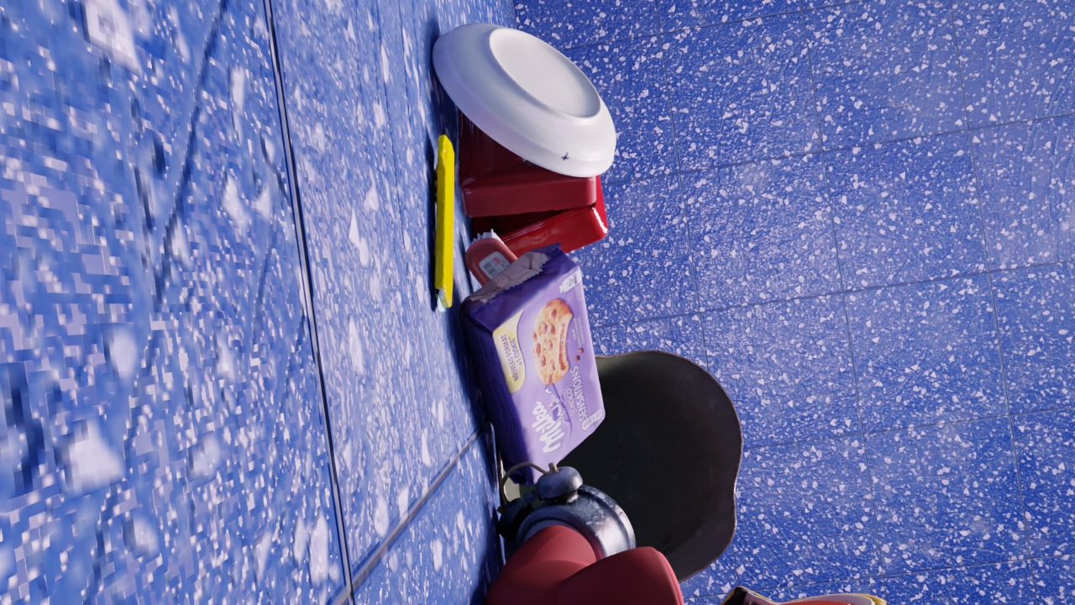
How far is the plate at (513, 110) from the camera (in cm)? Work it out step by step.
Edge pixels: (437, 39), (614, 157)
Real size parallel to the image plane ≈ 18.2 cm
Apparent size = √((614 - 437)² + (157 - 39)²) = 213 px
Focal length ≈ 770 px
Distance = focal length × real size / apparent size = 770 × 18.2 / 213 = 65.8 cm
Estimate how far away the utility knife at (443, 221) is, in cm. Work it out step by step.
Edge pixels: (446, 134), (443, 307)
Real size parallel to the image plane ≈ 11.8 cm
Apparent size = √((446 - 443)² + (307 - 134)²) = 173 px
Distance = focal length × real size / apparent size = 770 × 11.8 / 173 = 52.5 cm
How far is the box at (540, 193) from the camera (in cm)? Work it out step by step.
Edge pixels: (458, 165), (606, 234)
Real size parallel to the image plane ≈ 15.9 cm
Apparent size = √((606 - 458)² + (234 - 165)²) = 163 px
Distance = focal length × real size / apparent size = 770 × 15.9 / 163 = 75.1 cm
